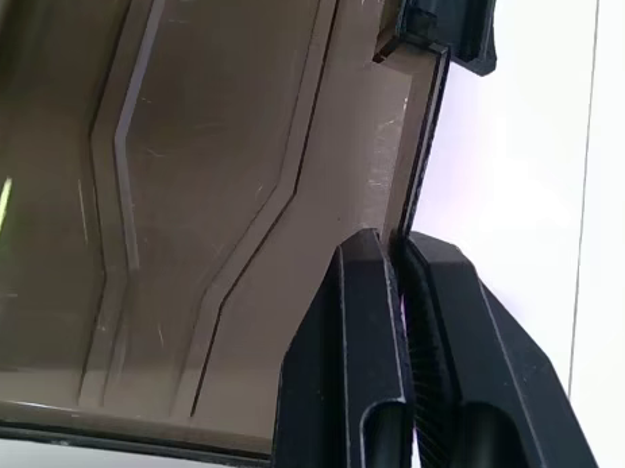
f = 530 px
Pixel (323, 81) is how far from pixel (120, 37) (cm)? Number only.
4.4

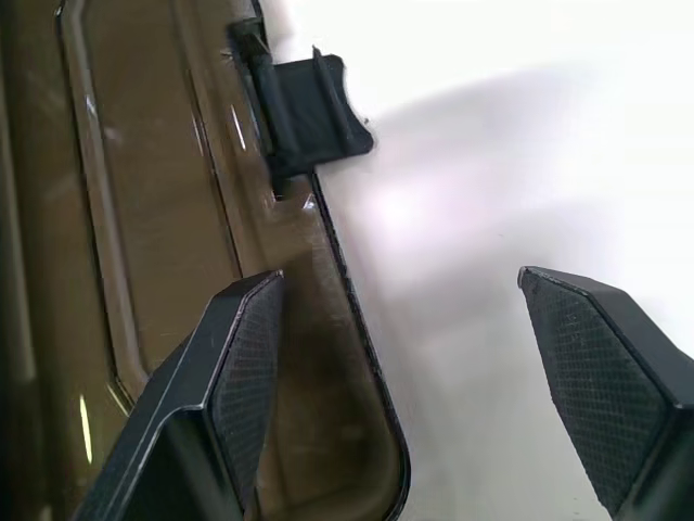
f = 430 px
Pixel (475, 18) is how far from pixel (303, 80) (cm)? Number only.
6.2

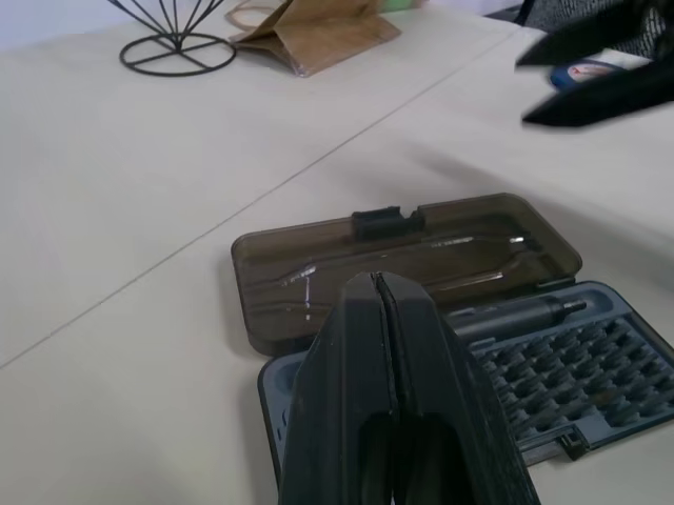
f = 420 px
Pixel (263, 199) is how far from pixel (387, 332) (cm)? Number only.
25.0

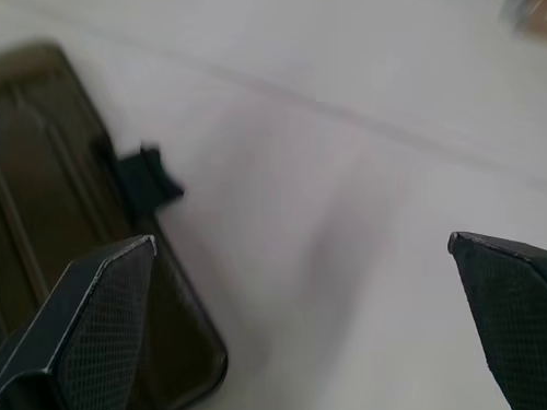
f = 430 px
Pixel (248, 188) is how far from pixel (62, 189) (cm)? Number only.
8.6

